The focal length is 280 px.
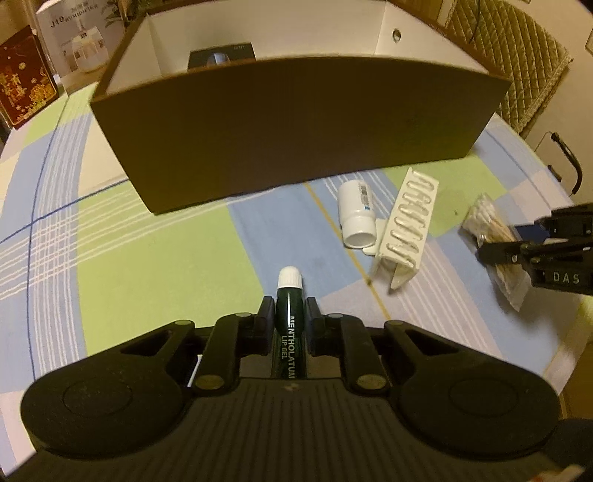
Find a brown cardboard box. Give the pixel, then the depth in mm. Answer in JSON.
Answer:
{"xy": [297, 122], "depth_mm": 173}

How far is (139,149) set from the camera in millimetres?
152

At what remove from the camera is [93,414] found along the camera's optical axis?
0.127ft

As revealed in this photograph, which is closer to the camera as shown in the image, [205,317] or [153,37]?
[205,317]

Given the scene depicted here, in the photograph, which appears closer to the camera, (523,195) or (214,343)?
(214,343)

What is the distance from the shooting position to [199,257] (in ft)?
0.649

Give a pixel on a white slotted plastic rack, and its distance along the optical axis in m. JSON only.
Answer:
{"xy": [408, 226], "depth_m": 0.167}

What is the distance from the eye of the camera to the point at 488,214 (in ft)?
0.611

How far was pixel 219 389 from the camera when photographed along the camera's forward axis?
0.057 meters

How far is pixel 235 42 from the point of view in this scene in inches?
12.06

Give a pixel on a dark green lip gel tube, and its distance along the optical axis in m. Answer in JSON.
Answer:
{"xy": [288, 319], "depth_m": 0.137}

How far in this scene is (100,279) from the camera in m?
0.183

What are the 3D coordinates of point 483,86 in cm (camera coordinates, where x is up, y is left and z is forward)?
(13.0, -16.8, 17.0)

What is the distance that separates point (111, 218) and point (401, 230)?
236 millimetres

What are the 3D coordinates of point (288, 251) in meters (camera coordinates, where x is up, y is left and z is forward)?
(-0.011, 0.002, 0.204)

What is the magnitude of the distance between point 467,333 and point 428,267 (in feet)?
0.209

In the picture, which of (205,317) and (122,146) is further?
(205,317)

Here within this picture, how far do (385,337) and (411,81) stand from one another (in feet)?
0.552

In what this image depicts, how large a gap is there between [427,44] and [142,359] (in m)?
0.400

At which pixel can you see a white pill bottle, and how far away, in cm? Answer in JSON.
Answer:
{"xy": [356, 215], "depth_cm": 19.2}

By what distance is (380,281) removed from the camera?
0.636 ft

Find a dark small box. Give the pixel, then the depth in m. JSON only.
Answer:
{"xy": [221, 58], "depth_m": 0.261}
